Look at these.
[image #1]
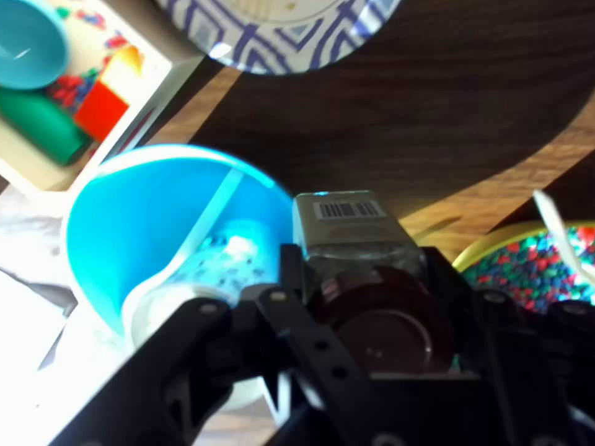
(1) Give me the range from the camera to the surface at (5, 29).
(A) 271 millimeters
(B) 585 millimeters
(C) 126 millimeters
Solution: (A) 271 millimeters
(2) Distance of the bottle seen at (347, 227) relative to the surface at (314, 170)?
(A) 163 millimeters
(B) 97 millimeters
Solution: (A) 163 millimeters
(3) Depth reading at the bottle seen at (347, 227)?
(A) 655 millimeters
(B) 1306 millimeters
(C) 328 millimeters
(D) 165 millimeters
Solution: (D) 165 millimeters
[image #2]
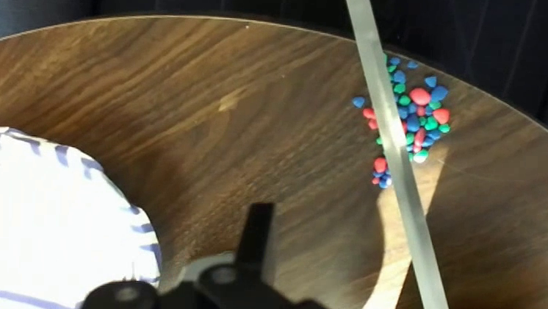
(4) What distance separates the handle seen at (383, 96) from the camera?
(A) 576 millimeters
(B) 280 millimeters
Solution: (B) 280 millimeters
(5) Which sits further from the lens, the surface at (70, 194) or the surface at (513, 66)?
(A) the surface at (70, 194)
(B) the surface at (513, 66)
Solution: (B) the surface at (513, 66)
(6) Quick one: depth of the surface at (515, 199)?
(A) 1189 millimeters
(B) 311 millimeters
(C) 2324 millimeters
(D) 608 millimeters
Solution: (B) 311 millimeters
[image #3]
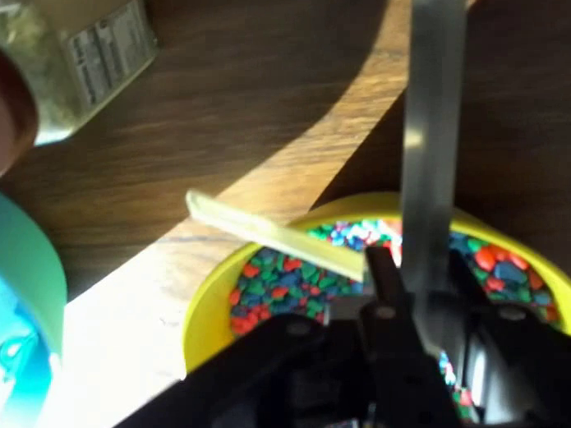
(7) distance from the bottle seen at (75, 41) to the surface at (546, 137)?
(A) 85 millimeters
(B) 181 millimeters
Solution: (B) 181 millimeters
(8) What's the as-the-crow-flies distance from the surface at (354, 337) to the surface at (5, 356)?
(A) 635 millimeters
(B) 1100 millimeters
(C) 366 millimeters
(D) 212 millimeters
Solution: (D) 212 millimeters
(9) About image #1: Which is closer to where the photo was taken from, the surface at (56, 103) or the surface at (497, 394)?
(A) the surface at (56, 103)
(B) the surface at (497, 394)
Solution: (B) the surface at (497, 394)
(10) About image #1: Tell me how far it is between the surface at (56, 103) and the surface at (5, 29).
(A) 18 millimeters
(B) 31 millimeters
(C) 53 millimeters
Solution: (C) 53 millimeters
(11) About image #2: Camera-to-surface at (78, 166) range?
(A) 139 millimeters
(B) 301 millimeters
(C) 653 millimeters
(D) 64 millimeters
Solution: (B) 301 millimeters
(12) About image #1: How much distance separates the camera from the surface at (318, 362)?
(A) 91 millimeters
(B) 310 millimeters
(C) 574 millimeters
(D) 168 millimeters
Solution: (A) 91 millimeters
